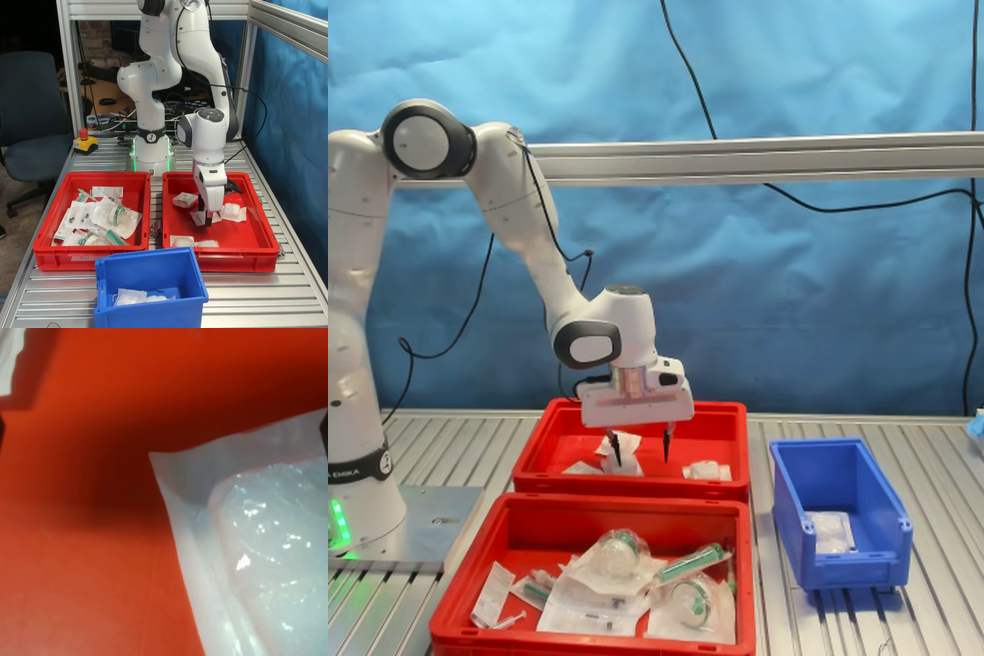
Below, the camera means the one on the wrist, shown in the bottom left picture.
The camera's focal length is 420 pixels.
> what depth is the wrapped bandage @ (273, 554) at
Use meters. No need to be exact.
It's about 0.12 m away.
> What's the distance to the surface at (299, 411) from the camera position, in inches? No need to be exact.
About 6 in from the camera.
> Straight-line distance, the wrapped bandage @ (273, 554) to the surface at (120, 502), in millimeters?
That's roughly 49 mm.
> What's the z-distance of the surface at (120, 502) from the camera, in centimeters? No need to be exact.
About 13 cm.
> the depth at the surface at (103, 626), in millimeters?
It's 113 mm away.
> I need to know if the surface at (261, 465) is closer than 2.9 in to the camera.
nope
